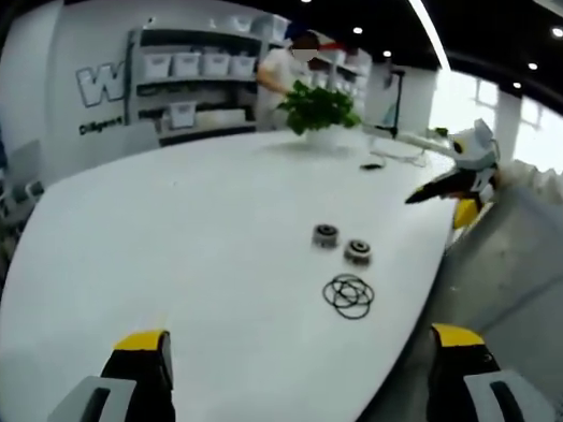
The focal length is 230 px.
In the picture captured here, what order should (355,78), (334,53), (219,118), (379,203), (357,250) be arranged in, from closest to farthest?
(357,250)
(379,203)
(219,118)
(334,53)
(355,78)

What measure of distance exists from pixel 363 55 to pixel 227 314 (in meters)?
5.192

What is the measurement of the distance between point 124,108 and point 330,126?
7.499ft

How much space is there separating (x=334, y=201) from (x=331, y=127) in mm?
539

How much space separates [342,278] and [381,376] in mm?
139

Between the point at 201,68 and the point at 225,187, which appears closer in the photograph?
the point at 225,187

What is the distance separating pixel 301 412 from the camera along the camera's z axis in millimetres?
130

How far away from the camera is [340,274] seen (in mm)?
285

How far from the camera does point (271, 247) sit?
1.097ft

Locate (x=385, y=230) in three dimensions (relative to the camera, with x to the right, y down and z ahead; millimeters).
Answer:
(190, 34, 393)

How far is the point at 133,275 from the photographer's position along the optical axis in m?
0.256

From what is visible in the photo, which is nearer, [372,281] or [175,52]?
[372,281]

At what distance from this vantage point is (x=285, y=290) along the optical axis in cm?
25.7

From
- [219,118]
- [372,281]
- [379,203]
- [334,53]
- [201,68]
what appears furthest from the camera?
[334,53]

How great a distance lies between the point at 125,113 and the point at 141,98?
0.830ft

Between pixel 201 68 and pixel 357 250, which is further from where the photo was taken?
pixel 201 68

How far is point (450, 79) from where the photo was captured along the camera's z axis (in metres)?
3.499

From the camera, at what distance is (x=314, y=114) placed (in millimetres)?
868

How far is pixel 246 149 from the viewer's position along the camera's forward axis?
3.056 ft

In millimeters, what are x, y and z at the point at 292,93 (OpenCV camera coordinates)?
(41, -501, 893)

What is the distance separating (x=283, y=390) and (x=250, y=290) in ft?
0.410

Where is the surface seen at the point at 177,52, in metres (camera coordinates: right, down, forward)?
(-1.252, -1.901, 2.050)

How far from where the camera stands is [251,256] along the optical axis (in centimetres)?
31.2
